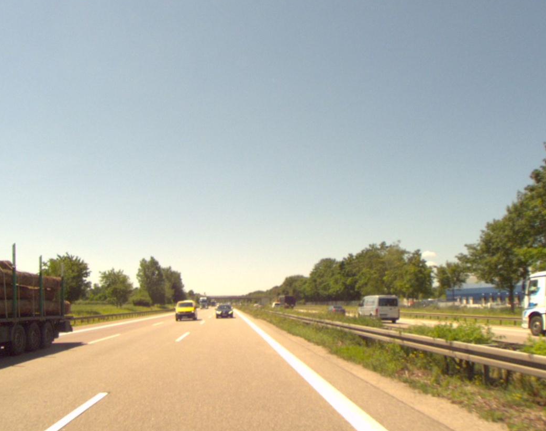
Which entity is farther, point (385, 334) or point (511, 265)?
point (511, 265)

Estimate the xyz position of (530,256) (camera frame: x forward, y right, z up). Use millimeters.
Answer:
(57301, 28570, -5207)

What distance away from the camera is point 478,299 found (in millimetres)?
71058

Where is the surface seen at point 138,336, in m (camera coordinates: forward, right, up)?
(23.74, -7.21, -6.35)

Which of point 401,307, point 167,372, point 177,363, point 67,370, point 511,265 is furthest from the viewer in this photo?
point 511,265

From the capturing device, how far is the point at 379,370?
1012 centimetres

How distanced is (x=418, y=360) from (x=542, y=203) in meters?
56.8

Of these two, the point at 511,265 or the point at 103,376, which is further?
the point at 511,265

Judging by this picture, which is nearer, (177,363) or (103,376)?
(103,376)

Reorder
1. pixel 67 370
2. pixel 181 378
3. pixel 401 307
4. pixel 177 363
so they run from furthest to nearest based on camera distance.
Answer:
pixel 401 307
pixel 177 363
pixel 67 370
pixel 181 378

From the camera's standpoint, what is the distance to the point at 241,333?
23683 millimetres

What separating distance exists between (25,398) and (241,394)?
4003 millimetres

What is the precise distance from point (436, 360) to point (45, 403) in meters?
7.75

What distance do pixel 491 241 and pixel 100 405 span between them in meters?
64.9

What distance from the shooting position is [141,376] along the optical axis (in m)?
10.3

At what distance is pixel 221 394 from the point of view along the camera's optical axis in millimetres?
8163

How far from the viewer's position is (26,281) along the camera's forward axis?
15.6m

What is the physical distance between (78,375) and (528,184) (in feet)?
187

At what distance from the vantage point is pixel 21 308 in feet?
49.8

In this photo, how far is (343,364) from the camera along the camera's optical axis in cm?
1190

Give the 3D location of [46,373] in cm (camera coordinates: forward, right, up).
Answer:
(1117, -586, -401)

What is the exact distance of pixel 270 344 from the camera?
1761 centimetres

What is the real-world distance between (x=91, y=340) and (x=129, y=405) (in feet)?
52.9
